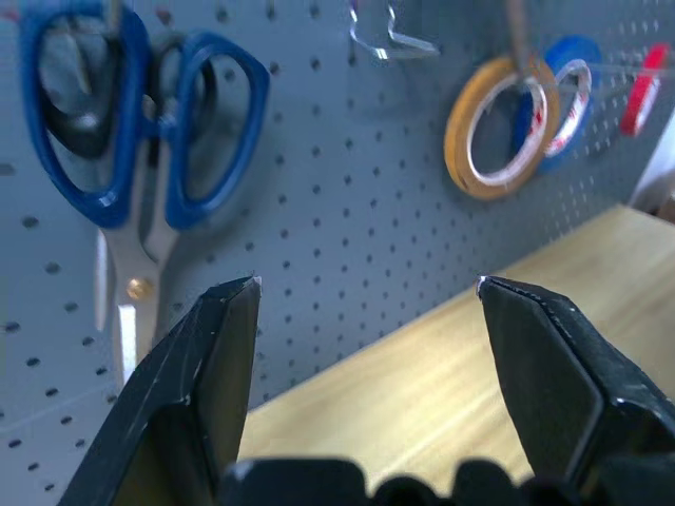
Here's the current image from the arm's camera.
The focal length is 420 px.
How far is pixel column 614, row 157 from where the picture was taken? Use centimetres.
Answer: Estimated at 53 cm.
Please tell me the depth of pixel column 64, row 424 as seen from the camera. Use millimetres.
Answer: I'd estimate 235 mm.
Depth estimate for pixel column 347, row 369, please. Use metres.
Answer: About 0.36 m from the camera.
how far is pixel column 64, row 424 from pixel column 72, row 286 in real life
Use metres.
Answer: approx 0.09 m
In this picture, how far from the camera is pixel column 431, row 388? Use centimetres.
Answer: It's 35 cm away.
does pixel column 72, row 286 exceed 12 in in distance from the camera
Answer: No
